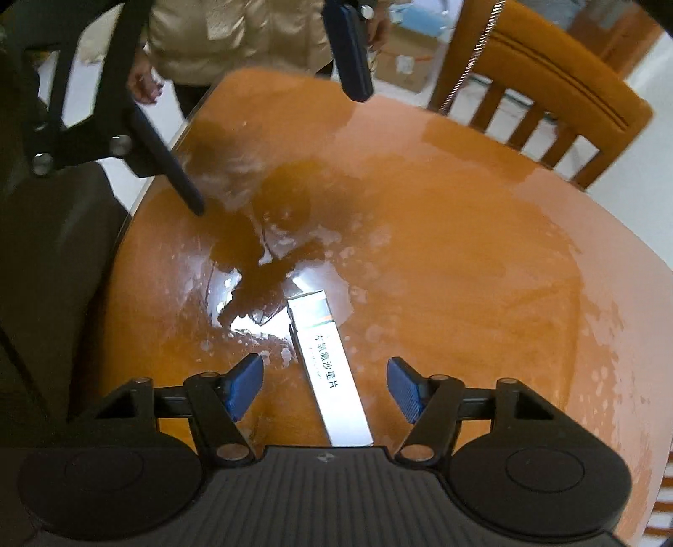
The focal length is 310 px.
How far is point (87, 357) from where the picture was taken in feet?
0.634

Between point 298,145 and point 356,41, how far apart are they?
149mm

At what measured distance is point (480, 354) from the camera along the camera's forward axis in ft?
0.732

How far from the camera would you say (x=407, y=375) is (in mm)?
113

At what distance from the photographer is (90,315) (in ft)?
0.666

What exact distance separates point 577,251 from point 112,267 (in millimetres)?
459

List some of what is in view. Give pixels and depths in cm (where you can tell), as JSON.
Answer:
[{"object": "beige jacket", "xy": [219, 38]}, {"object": "box", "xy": [332, 370]}, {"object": "chair", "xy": [542, 80], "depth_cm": 31.5}]

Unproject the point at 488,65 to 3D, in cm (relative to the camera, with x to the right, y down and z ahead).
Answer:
(24.9, -34.3, 34.1)

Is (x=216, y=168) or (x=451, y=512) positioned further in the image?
(x=216, y=168)

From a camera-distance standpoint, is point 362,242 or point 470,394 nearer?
point 470,394

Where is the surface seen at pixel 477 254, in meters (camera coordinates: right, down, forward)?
(0.130, -0.029, 0.246)

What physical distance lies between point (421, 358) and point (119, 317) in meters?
0.231

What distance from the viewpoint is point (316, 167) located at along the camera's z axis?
0.829 ft

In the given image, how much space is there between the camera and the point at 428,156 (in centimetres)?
26.8

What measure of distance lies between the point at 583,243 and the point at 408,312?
0.253 meters

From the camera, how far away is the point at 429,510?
0.126ft

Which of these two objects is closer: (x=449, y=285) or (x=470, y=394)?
(x=470, y=394)

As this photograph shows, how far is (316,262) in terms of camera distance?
229 mm
